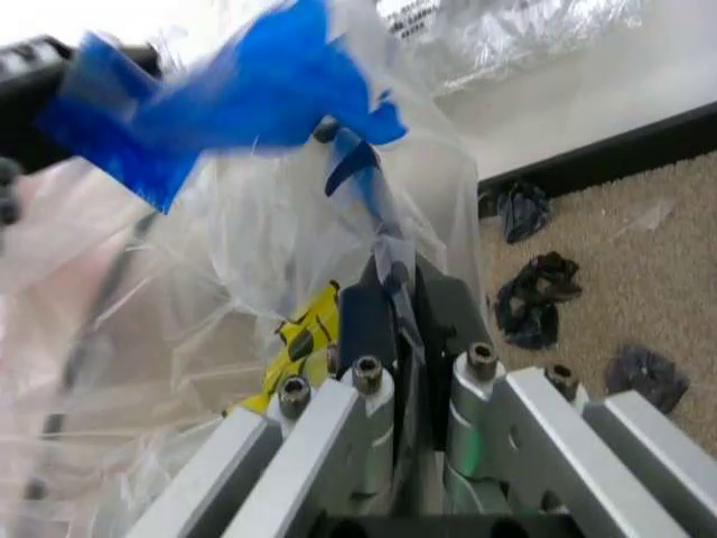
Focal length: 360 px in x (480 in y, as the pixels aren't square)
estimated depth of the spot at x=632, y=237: 42.6 cm
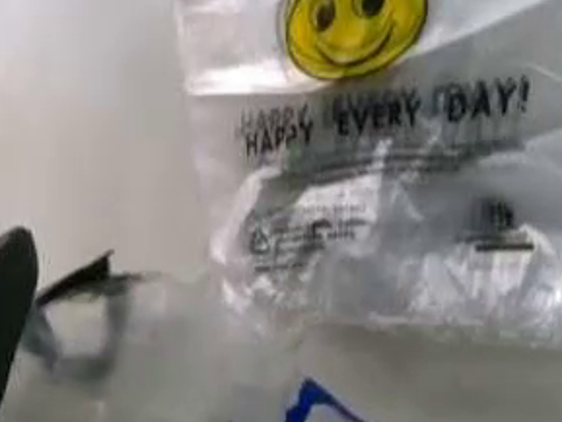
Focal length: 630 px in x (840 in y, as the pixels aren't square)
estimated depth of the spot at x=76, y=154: 70.2 cm
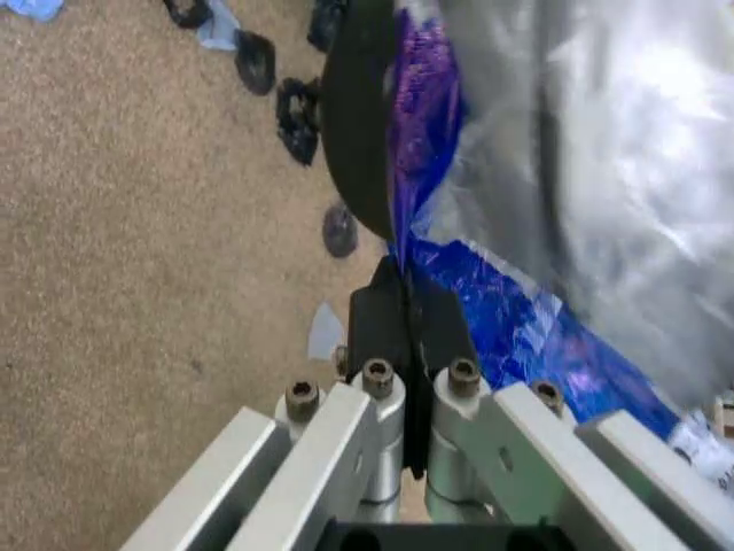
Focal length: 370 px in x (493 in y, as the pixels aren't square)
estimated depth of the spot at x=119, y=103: 35.0 cm
